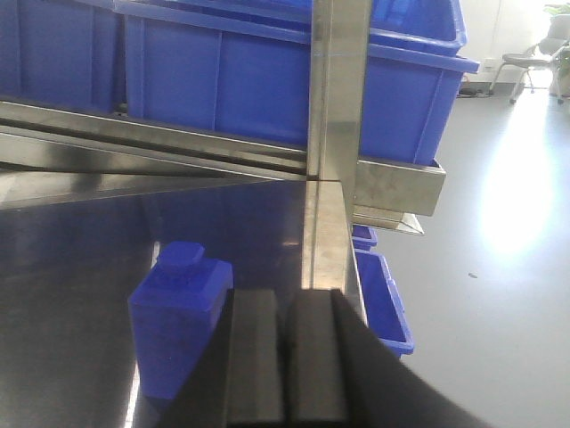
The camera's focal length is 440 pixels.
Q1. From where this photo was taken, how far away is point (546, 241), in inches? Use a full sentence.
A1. Looking through the camera, point (546, 241) is about 78.7 in away.

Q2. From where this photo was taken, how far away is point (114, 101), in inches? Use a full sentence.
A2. Looking through the camera, point (114, 101) is about 26.4 in away.

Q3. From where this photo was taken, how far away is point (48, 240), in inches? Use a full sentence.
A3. Looking through the camera, point (48, 240) is about 16.3 in away.

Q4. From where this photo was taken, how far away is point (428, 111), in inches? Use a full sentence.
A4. Looking through the camera, point (428, 111) is about 22.9 in away.

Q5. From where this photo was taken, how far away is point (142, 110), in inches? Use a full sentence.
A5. Looking through the camera, point (142, 110) is about 23.9 in away.

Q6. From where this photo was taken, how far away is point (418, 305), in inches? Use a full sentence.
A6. Looking through the camera, point (418, 305) is about 62.2 in away.

